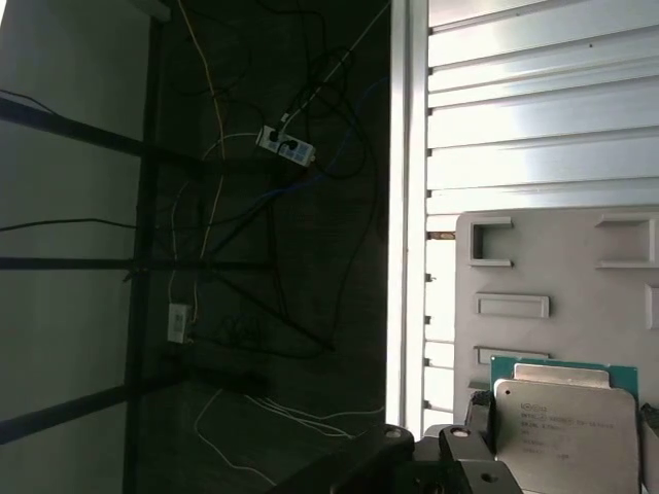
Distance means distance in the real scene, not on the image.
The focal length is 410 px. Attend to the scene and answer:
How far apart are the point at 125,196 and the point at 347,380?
99.1 cm

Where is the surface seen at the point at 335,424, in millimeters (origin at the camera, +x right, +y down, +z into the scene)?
(22, 502, 1205)

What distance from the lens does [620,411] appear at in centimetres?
12.4

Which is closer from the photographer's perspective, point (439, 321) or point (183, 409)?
point (439, 321)

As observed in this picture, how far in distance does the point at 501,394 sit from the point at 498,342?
195mm

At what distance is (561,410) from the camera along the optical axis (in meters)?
0.13

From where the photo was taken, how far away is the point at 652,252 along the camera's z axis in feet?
0.84

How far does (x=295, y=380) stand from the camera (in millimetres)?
1276

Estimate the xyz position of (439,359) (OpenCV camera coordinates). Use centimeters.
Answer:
(9.7, 9.1, 35.3)

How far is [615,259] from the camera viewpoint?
28.6 cm

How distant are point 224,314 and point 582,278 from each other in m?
1.26

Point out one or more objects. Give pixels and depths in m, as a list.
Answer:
- dark floor [310, 391]: 1.249 m
- white power block [285, 147]: 1.313 m

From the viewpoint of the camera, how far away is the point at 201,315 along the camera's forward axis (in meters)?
1.47

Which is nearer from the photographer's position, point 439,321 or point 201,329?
point 439,321

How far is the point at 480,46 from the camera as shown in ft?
1.11

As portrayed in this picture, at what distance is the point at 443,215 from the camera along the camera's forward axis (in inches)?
13.93

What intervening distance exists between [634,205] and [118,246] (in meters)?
1.49
